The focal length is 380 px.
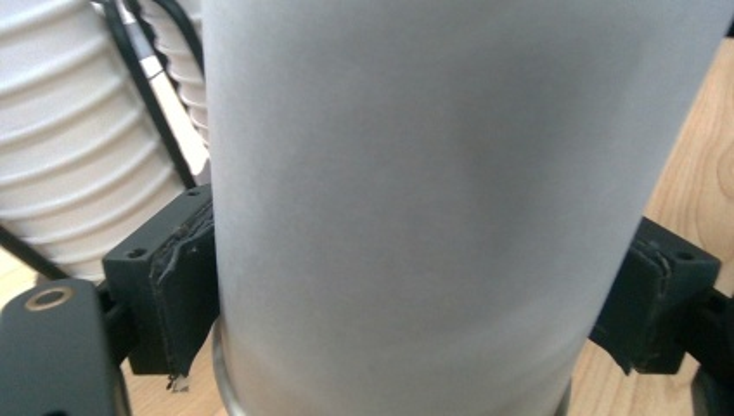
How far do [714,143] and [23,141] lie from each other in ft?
1.201

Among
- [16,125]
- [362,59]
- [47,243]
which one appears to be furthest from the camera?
[47,243]

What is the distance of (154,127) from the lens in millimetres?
170

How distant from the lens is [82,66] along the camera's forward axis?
138 mm

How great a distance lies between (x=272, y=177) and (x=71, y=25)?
0.139 meters

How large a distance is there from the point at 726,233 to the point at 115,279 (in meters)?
0.261

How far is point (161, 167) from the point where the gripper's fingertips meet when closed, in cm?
12.5

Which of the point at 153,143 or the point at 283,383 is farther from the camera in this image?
the point at 153,143

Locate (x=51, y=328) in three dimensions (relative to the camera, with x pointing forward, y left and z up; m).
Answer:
(0.057, 0.048, -0.018)

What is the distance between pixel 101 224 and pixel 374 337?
0.518ft

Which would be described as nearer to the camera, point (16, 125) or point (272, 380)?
point (272, 380)

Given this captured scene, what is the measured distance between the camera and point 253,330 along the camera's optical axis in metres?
0.066

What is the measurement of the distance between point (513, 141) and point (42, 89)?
6.27 inches

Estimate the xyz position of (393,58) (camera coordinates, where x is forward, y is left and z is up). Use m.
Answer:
(0.040, -0.003, 0.016)

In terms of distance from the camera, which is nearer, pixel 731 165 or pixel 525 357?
pixel 525 357

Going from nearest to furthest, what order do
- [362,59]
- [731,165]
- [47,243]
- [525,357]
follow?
[362,59] < [525,357] < [47,243] < [731,165]

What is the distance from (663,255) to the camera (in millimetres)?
65

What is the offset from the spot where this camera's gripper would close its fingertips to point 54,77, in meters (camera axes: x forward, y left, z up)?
(0.023, 0.114, 0.041)

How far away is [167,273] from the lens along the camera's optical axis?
0.224 ft

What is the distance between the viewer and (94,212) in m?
0.158

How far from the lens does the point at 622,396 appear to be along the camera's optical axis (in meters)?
0.143

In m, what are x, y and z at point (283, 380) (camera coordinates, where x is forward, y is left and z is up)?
(0.066, 0.015, -0.030)

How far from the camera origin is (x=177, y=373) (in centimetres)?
7.3

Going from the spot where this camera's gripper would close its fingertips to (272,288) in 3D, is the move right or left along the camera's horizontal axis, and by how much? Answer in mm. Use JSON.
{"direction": "left", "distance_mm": 20}

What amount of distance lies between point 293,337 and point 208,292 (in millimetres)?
30

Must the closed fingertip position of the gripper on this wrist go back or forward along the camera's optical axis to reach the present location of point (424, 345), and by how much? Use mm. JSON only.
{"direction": "back", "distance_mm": 52}

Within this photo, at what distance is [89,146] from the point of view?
0.146 metres
